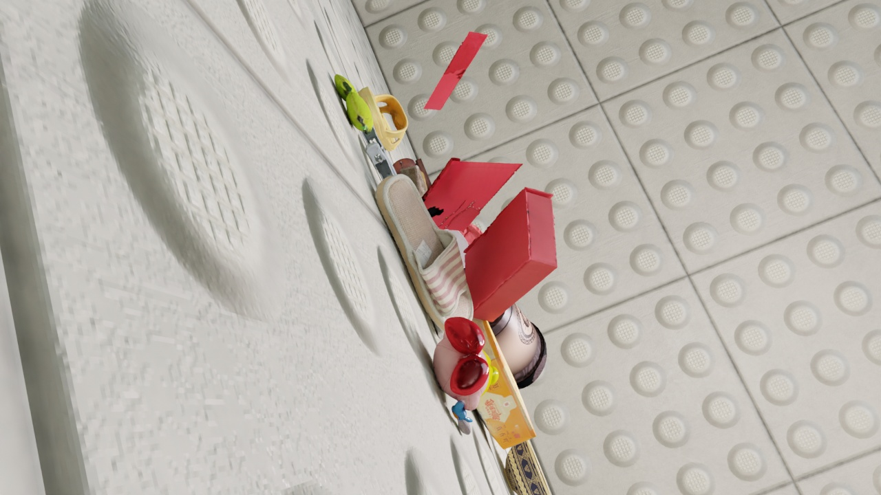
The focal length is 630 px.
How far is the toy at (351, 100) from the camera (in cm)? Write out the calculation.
Edges: (341, 75), (366, 133)
True span across the view ≈ 10.1 cm
Span in the image = √((366 − 341)² + (133 − 75)²) = 63 px
Distance from the camera = focal length × true span / span in the image = 630 × 10.1 / 63 = 101.0 cm
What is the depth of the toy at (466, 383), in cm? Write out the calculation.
Edges: (444, 322), (470, 431)
True span across the view ≈ 14.1 cm
Span in the image = √((470 − 444)² + (431 − 322)²) = 112 px
Distance from the camera = focal length × true span / span in the image = 630 × 14.1 / 112 = 79.3 cm
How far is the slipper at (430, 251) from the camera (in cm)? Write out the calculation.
Edges: (400, 174), (465, 318)
True span across the view ≈ 23.6 cm
Span in the image = √((465 − 400)² + (318 − 174)²) = 158 px
Distance from the camera = focal length × true span / span in the image = 630 × 23.6 / 158 = 94.1 cm
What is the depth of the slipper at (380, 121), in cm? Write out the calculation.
Edges: (365, 87), (395, 149)
True span across the view ≈ 15.4 cm
Span in the image = √((395 − 365)² + (149 − 87)²) = 69 px
Distance from the camera = focal length × true span / span in the image = 630 × 15.4 / 69 = 140.6 cm
